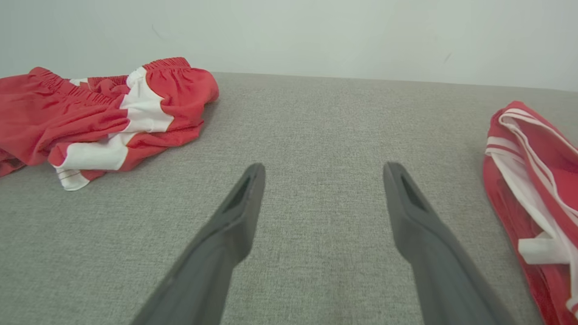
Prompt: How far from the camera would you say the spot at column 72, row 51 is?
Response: 0.645 m

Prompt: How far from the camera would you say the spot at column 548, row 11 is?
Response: 0.500 m

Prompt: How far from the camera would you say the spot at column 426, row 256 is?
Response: 0.070 m

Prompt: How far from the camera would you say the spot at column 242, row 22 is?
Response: 0.579 m

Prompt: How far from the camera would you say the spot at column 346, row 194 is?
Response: 0.229 m

